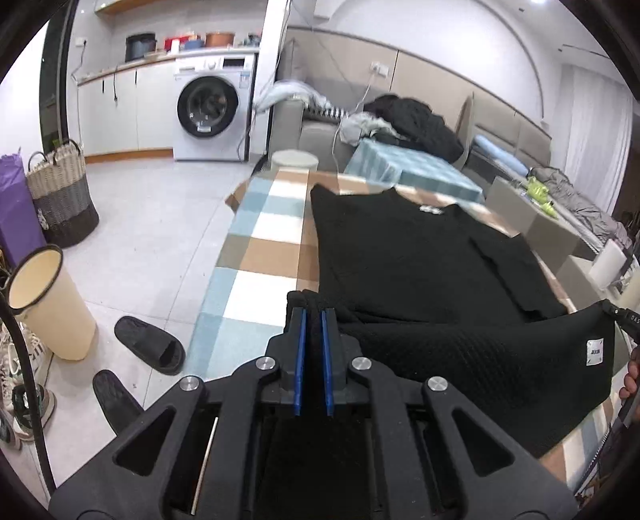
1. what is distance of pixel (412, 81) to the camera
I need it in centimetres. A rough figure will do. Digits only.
217
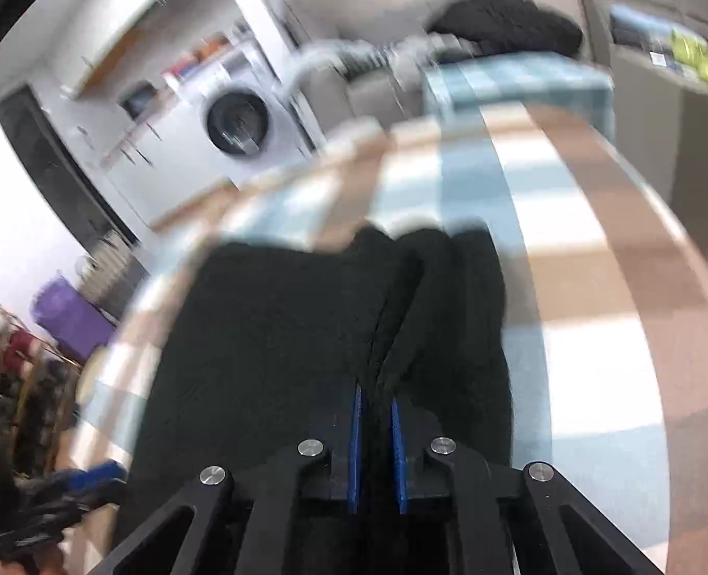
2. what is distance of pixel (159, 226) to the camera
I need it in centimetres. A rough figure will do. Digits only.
292
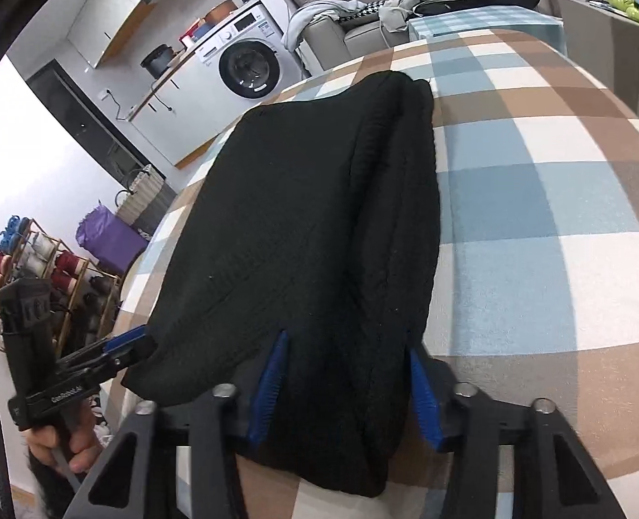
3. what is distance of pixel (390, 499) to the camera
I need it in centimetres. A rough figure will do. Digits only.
9
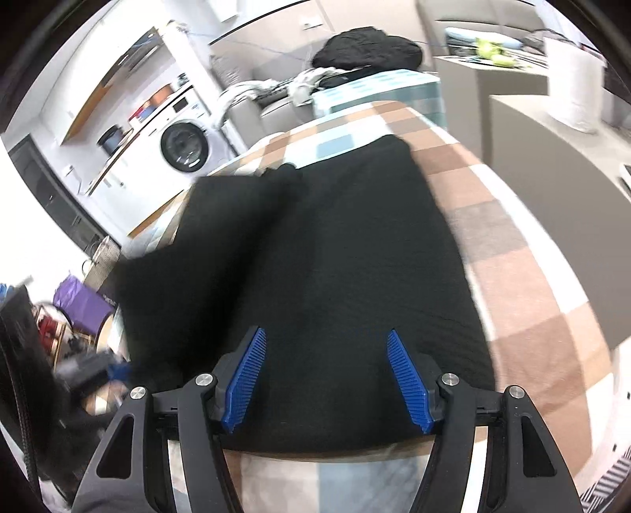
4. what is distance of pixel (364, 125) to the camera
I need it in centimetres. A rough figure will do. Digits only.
42
